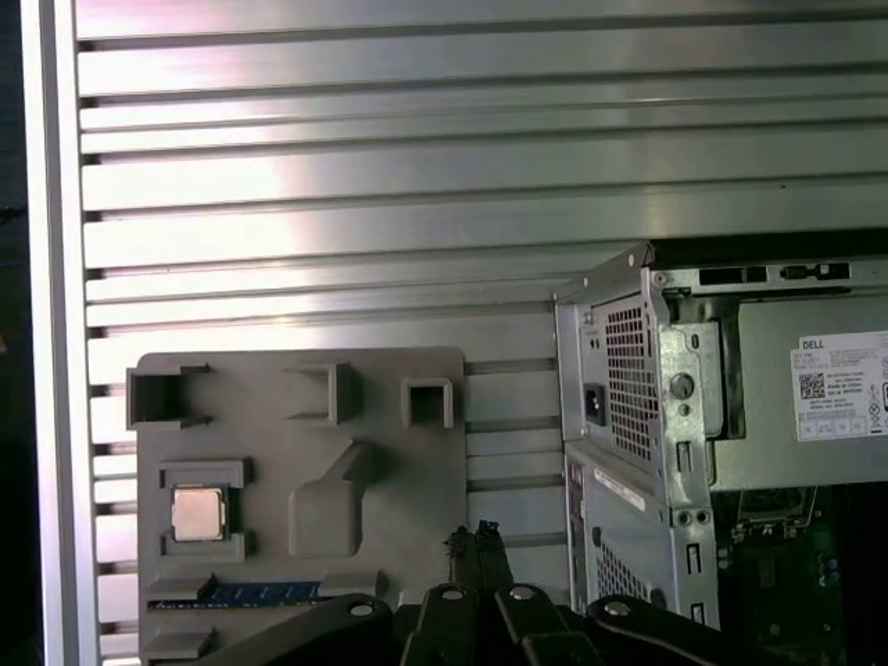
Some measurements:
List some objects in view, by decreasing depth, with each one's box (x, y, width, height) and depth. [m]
- CPU processor chip: [172, 487, 54, 54], 0.349 m
- blue RAM stick: [150, 581, 176, 29], 0.345 m

